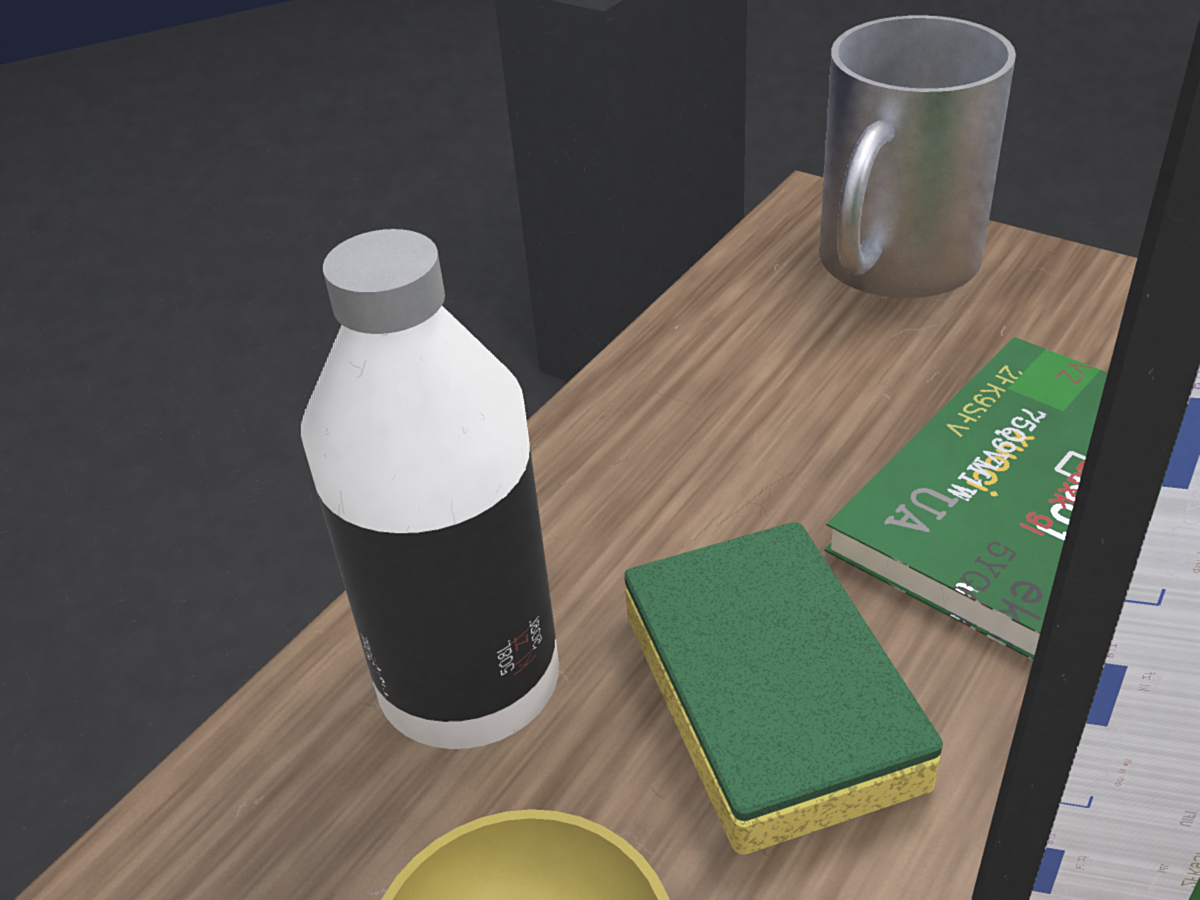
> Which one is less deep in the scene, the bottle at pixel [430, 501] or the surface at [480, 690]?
The bottle at pixel [430, 501].
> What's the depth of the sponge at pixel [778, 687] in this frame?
Around 393 mm.
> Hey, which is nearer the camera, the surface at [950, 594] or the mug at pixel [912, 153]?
The surface at [950, 594].
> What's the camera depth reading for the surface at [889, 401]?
Around 533 mm.
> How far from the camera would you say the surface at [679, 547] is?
Around 476 mm.
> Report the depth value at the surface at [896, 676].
Around 393 mm.
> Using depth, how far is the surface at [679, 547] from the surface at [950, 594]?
Around 101 mm.
